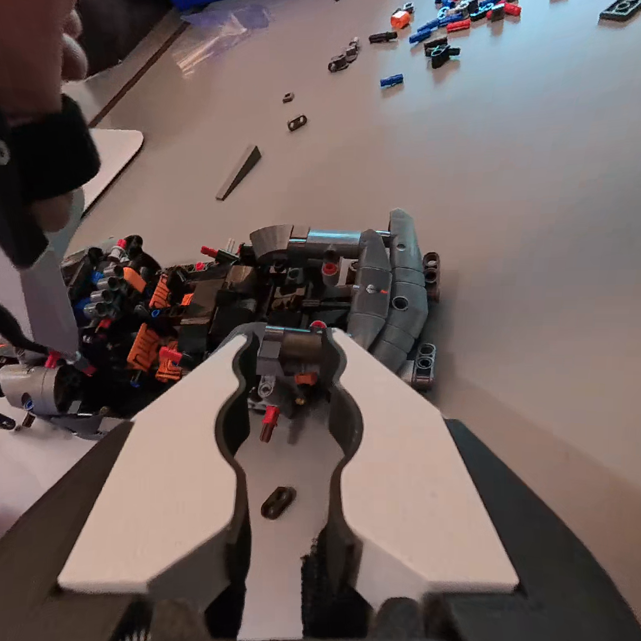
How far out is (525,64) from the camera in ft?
0.985

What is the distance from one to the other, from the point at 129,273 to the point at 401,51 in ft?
0.893

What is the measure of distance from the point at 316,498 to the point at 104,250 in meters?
0.186

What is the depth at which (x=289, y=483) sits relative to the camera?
181mm

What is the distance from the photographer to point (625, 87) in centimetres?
26.1

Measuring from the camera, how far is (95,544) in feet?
0.200

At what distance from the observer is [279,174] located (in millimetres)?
321

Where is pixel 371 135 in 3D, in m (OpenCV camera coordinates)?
(0.031, -0.120, 0.312)

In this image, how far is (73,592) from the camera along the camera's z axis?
0.178ft

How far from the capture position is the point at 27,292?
0.145 metres

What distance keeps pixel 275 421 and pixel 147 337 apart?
0.083 m

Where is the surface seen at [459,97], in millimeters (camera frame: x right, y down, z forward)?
(85, -138, 304)

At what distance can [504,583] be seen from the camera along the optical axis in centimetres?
6.0

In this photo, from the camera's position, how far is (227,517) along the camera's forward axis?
2.63 inches

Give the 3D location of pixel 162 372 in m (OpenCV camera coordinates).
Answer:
(-0.082, 0.028, 0.209)

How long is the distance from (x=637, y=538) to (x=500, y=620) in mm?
116

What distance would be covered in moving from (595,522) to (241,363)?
0.426 ft
